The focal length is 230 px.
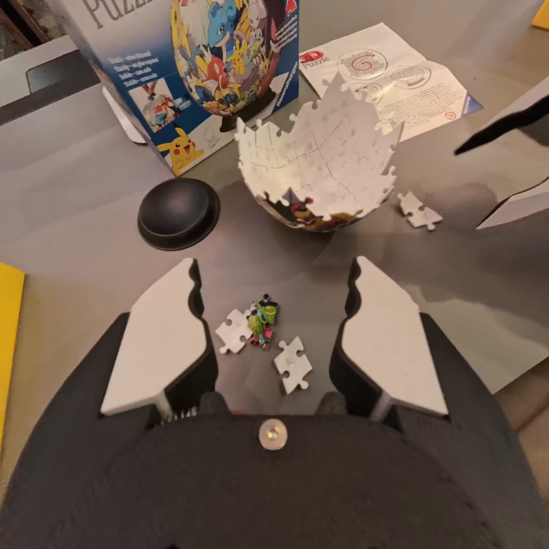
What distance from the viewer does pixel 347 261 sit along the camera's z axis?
0.214 meters

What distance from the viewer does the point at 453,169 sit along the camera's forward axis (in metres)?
0.238

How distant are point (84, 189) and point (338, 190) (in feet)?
0.972

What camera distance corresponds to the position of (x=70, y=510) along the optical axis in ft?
0.130

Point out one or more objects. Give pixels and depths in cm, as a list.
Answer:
- black round stand (178, 212): 23.6 cm
- paper instruction sheet (416, 86): 28.3 cm
- grey table (74, 231): 25.6 cm
- puzzle box (205, 80): 21.6 cm
- half-built puzzle ball (318, 169): 21.6 cm

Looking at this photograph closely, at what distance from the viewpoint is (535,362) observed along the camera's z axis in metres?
0.171

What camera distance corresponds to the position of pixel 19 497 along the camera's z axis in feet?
0.143

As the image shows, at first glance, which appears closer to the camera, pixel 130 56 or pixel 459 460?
pixel 459 460

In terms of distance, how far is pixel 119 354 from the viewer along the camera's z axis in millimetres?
70

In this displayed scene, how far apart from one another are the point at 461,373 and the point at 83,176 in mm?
392

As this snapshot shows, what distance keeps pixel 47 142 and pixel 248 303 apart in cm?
36.8

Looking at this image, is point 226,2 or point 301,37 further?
point 301,37

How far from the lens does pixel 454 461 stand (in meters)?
0.048

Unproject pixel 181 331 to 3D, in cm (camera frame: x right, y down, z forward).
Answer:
(-3.1, 1.9, 7.8)

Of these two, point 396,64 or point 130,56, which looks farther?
point 396,64

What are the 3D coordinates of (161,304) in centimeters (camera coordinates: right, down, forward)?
(-4.4, 1.1, 8.9)

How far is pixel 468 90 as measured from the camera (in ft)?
0.899

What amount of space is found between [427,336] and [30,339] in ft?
1.034
